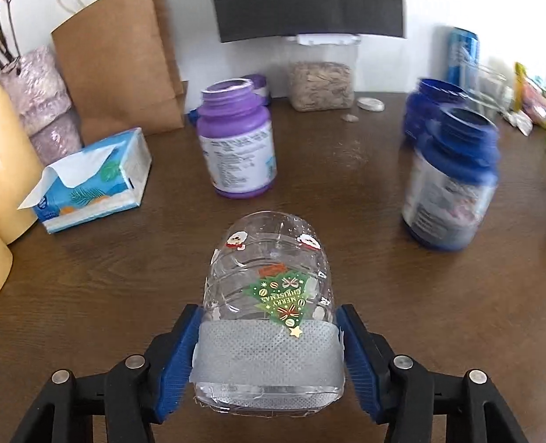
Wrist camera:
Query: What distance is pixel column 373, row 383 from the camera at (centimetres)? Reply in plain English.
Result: Pixel column 373, row 383 sits about 6.6cm away.
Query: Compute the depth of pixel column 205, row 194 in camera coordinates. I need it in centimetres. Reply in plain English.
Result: About 25.9cm from the camera.
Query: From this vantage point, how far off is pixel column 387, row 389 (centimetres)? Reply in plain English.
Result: Depth: 6.4cm.
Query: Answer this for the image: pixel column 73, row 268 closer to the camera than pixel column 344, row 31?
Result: yes
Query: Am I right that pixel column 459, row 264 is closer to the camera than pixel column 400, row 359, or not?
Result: no
